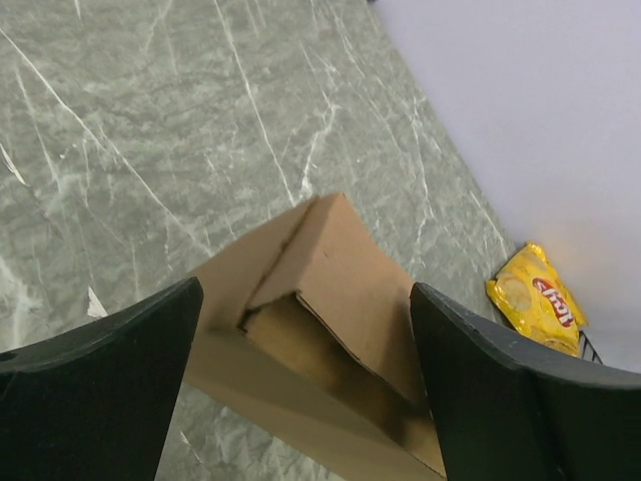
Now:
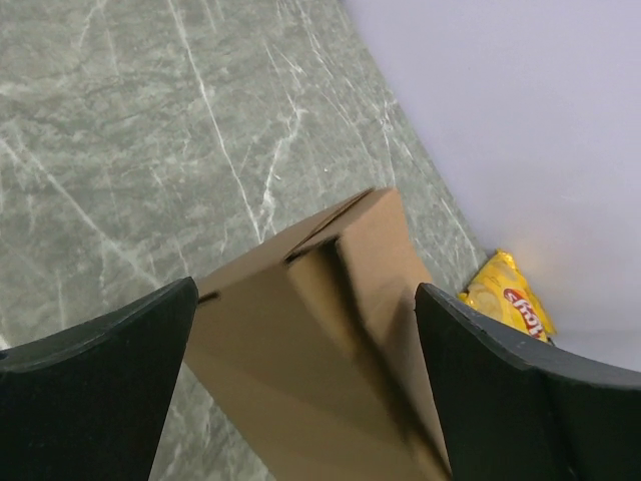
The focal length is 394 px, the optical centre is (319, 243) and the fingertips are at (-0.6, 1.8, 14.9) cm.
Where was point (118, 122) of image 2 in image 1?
[178, 115]
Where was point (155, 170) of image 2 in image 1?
[209, 157]
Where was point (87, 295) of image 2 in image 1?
[155, 259]
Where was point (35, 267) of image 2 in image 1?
[114, 233]
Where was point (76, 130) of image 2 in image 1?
[144, 122]
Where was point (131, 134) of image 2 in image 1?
[188, 125]
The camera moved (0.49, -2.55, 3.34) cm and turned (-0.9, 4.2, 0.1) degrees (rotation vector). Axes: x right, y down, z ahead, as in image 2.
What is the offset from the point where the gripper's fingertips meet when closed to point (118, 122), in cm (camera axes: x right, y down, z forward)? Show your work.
Same point in image 1: (178, 115)
Lens distortion: small
Corrected for the turn = (178, 115) rotated by (0.9, -4.2, -0.1) degrees = (143, 104)
Disparity in x = 143 - 118 = 25 px
Pixels from centre = 143 - 319 = -176 px
Depth = (focal length × move right - pixels from centre × move ahead) / disparity = (394 × 0.49 - (-176) × 3.34) / 25 = (193.06 - (-587.84)) / 25 = 780.9 / 25 = 31.2 cm
Right of the camera ≈ -16.1 cm
Down from the camera ≈ -9.6 cm
From the fingertips = (right, down, depth) - fingertips = (-16.1, -9.6, 31.2) - (-0.6, 1.8, 14.9) = (-15.5, -11.4, 16.3) cm
Between the fingers? no
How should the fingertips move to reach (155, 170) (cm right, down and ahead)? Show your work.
Same point in image 1: (209, 157)
Lens distortion: small
Corrected for the turn = (209, 157) rotated by (0.9, -4.2, -0.1) degrees = (177, 149)
Disparity in x = 177 - 155 = 22 px
Pixels from centre = 177 - 319 = -142 px
Depth = (focal length × move right - pixels from centre × move ahead) / disparity = (394 × 0.49 - (-142) × 3.34) / 22 = (193.06 - (-474.28)) / 22 = 667.34 / 22 = 30.3 cm
Right of the camera = (x - centre x) × depth / focal length = (155 - 319) × 30.3 / 394 = -12.6 cm
Down from the camera = (y - centre y) × depth / focal length = (170 - 243) × 30.3 / 394 = -5.6 cm
From the fingertips = (right, down, depth) - fingertips = (-12.6, -5.6, 30.3) - (-0.6, 1.8, 14.9) = (-12.0, -7.4, 15.4) cm
Between the fingers? no
